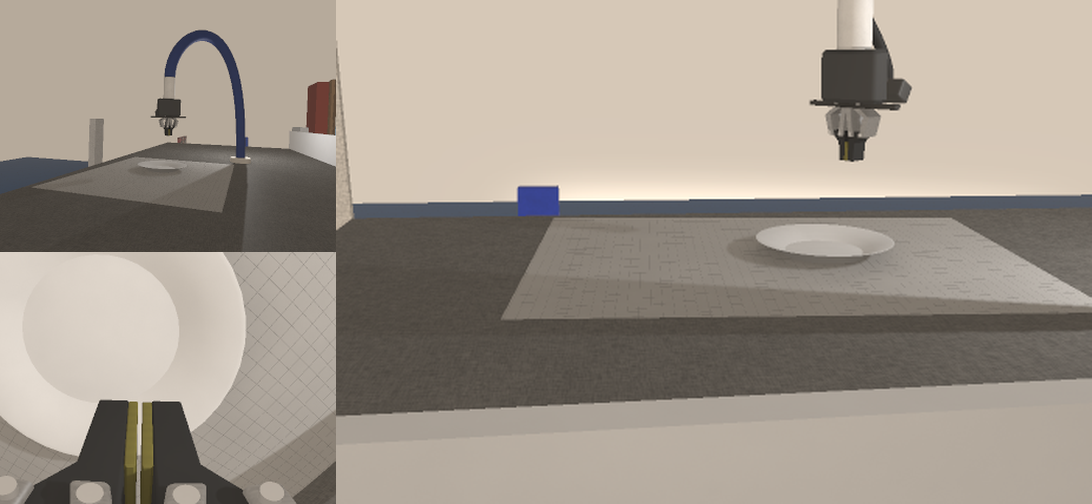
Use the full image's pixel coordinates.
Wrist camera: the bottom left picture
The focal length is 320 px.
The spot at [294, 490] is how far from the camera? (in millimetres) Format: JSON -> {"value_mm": 283}
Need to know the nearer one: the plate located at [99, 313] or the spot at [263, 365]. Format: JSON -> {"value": "plate located at [99, 313]"}
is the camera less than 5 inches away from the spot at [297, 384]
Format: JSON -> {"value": false}
